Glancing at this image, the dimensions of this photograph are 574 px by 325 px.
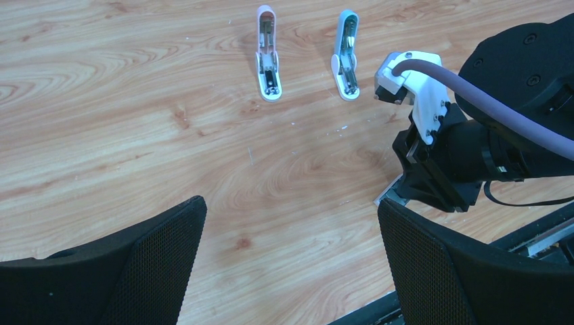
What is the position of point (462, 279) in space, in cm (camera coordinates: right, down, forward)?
(4.4, 2.9, 7.5)

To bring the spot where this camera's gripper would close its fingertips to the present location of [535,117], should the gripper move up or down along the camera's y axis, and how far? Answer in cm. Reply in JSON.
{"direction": "up", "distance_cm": 4.4}

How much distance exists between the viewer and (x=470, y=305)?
2.81 inches

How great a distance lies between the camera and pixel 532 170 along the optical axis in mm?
214

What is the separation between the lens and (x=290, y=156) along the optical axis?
1.210 ft

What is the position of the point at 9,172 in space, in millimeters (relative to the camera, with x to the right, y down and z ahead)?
(-302, 7, 309)

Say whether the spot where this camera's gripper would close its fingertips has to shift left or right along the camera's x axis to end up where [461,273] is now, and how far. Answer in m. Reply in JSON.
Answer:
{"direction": "right", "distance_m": 0.045}

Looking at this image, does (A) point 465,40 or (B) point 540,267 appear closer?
(B) point 540,267

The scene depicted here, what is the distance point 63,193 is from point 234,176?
0.183 meters

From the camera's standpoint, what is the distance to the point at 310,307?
0.324 m

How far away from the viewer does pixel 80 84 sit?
348 millimetres

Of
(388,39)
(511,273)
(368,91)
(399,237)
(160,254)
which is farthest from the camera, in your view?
(388,39)

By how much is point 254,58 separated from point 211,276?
11.09 inches

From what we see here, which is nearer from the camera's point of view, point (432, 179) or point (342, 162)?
point (432, 179)

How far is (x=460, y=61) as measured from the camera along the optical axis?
46.4 cm

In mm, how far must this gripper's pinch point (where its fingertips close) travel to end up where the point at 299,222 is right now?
205

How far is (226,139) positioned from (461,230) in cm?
32.6

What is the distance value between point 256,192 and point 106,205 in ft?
0.536

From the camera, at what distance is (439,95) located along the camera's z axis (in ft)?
0.836

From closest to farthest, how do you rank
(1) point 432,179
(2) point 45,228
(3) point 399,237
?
1. (3) point 399,237
2. (1) point 432,179
3. (2) point 45,228

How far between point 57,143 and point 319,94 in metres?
0.319

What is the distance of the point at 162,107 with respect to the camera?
358mm

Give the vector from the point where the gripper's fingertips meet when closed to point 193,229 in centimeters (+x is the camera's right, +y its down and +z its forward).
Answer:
(-4.4, 1.0, -1.8)

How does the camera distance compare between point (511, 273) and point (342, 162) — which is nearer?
point (511, 273)

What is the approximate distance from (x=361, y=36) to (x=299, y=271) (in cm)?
35.1

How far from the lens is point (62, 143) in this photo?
1.069ft

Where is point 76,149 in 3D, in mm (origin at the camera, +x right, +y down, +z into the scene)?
(-244, -17, 326)
